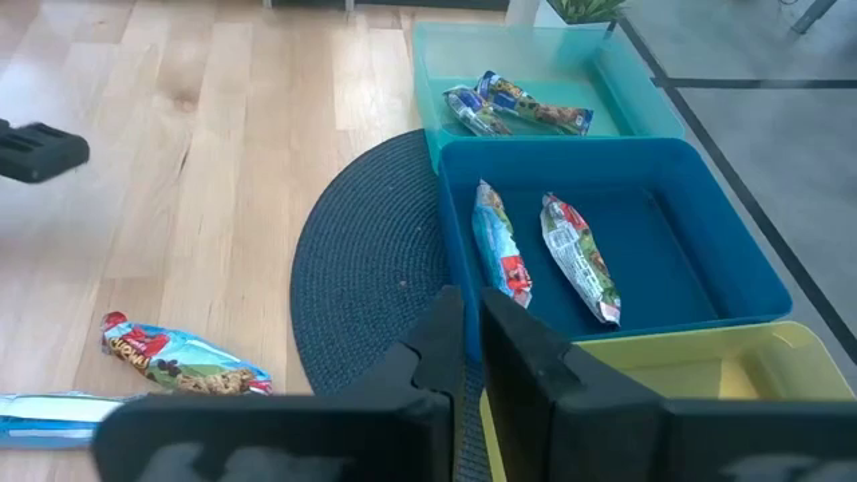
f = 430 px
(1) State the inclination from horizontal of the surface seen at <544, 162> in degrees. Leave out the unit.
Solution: 88
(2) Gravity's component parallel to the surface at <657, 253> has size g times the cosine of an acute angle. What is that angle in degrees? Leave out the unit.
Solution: 87
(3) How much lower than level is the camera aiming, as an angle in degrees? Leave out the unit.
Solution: 56
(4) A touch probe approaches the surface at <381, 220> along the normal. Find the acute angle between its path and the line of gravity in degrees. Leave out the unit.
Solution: 1
